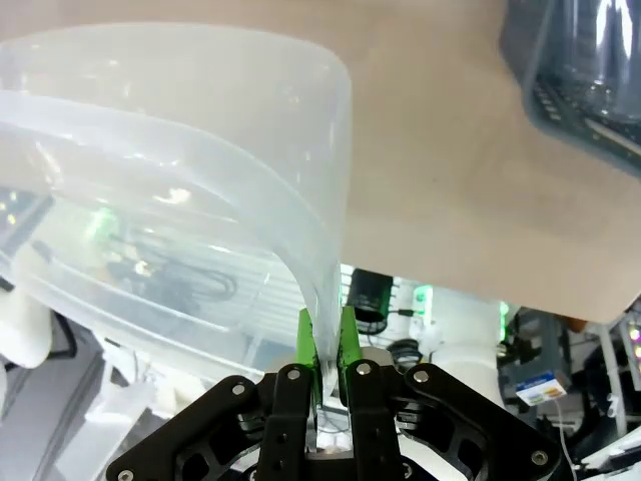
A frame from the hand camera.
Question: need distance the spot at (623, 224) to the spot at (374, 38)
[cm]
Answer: 34.3 centimetres

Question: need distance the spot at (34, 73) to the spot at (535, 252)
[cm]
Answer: 71.6 centimetres

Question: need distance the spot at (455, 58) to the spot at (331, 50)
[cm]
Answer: 10.9 centimetres

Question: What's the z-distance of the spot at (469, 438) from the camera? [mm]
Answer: 90 millimetres

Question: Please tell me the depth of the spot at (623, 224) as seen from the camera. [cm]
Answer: 31.9 centimetres

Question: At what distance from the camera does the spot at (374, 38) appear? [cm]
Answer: 27.5 centimetres

